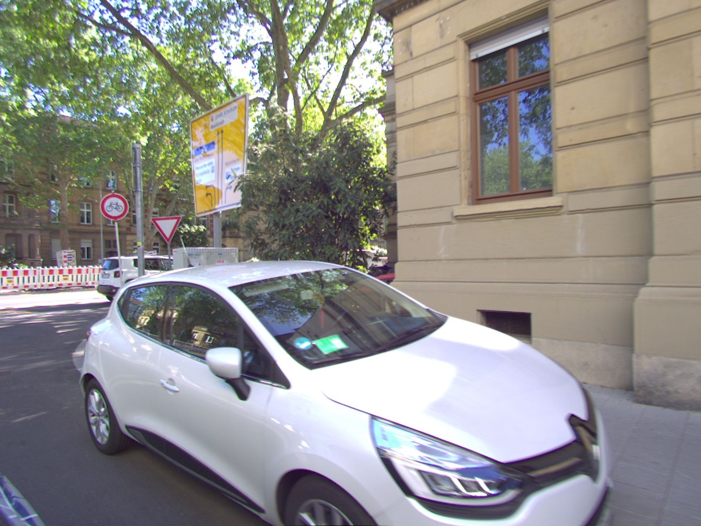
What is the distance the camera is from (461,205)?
18.1 feet

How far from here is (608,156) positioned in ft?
14.5

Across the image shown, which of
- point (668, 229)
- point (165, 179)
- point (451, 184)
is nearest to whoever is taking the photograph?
point (668, 229)

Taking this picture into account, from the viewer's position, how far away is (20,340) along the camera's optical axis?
28.0 ft

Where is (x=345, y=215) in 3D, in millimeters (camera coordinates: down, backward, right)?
(-852, -8036, -96)

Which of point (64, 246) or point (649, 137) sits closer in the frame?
point (649, 137)

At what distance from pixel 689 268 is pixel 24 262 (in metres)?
45.6

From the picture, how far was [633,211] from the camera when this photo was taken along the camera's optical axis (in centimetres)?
430

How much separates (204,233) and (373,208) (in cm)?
4730

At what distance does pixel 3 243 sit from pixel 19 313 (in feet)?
97.7

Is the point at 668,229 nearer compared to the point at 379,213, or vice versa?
the point at 668,229

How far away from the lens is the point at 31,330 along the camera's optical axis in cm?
972

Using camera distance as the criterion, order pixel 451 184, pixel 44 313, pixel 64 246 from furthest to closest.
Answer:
pixel 64 246, pixel 44 313, pixel 451 184

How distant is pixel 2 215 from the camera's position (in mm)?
36057

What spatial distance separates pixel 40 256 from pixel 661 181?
4720 centimetres

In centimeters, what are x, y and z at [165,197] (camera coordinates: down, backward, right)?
(-664, -4481, -1914)

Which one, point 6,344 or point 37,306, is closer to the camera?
point 6,344

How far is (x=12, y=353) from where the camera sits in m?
7.35

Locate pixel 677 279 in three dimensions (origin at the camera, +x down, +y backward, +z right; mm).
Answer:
(136, -3823, 2802)

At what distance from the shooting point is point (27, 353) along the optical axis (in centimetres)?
749

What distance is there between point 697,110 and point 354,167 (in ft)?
15.8

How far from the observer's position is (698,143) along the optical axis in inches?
146

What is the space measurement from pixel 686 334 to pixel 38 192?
40.7 meters
